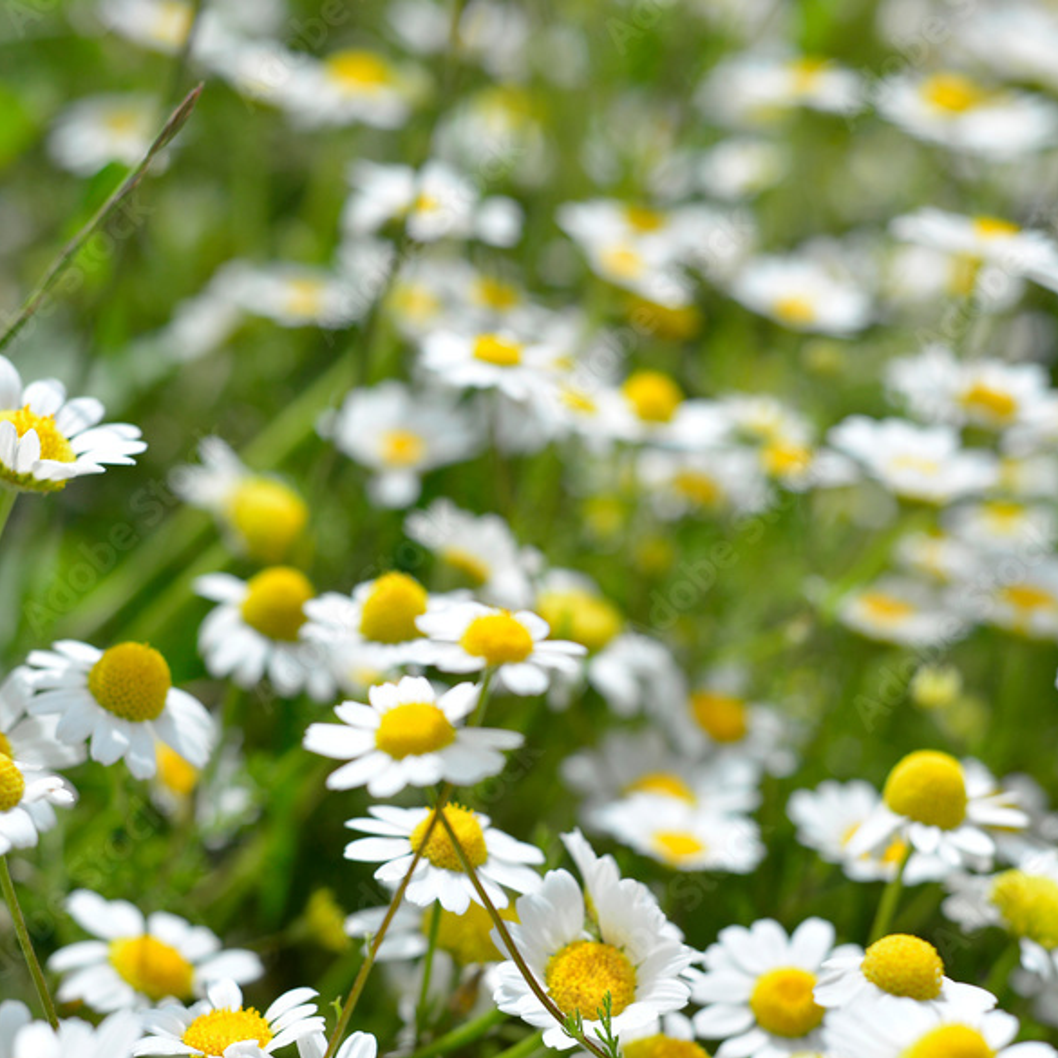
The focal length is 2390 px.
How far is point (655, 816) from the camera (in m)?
0.238
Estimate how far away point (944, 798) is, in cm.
21.1
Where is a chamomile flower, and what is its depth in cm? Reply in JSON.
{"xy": [409, 740], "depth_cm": 19.6}
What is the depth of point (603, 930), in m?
0.195
